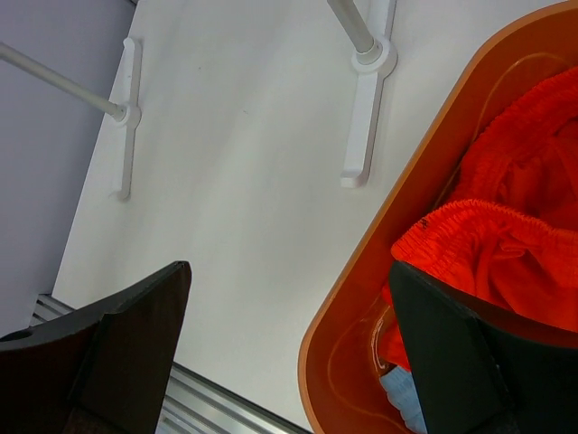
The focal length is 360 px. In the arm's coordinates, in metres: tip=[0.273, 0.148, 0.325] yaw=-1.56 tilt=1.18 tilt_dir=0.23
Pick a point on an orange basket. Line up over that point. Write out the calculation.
Orange basket: at (344, 398)
Where the gripper would land: (417, 295)
Error right in the picture ≈ -0.050 m
Error up in the picture ≈ -0.092 m
Picture right, in the arm's axes = (cos(yaw), sin(yaw)) = (cos(-1.56), sin(-1.56)) = (0.011, -1.000)
Picture up, in the arm's axes = (-sin(yaw), cos(yaw)) = (1.000, 0.011)
Move = error right · picture right + error up · picture up = -0.050 · (0.011, -1.000) + (-0.092) · (1.000, 0.011) = (-0.093, 0.049) m
Target = tip + move = (0.273, 0.148) + (-0.093, 0.049) = (0.180, 0.197) m
Length of the move = √((-0.093)² + 0.049²) = 0.105 m
Lined up to begin with (within 0.02 m)? 0.105 ≥ 0.02, so no
